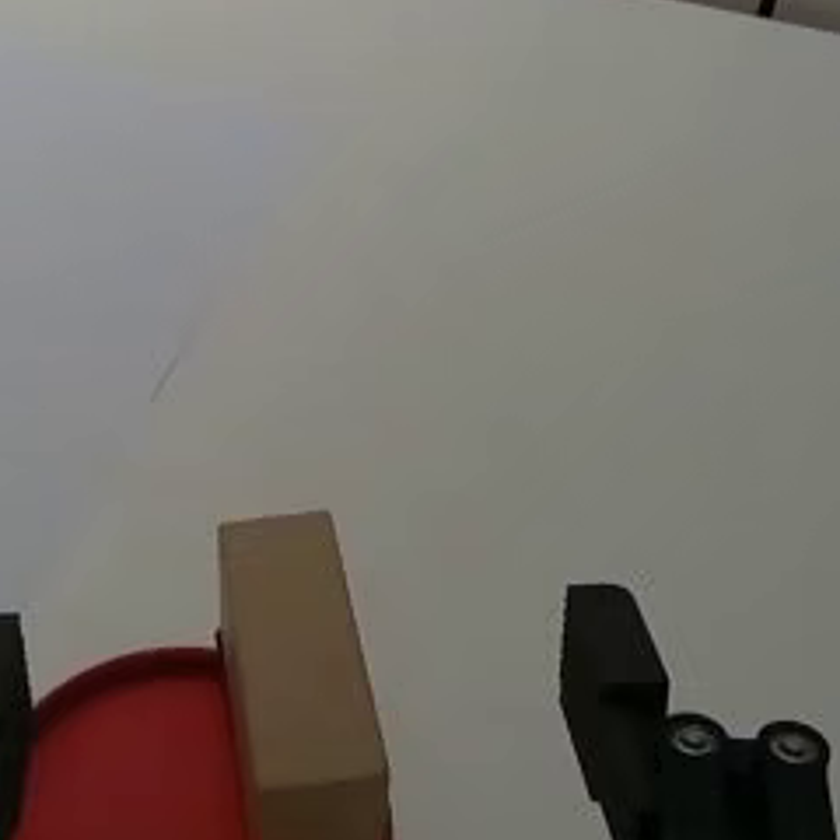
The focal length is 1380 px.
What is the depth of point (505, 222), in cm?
35.8
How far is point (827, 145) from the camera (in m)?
0.39
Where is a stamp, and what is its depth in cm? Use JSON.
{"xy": [299, 694], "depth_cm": 20.0}
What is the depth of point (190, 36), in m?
0.42
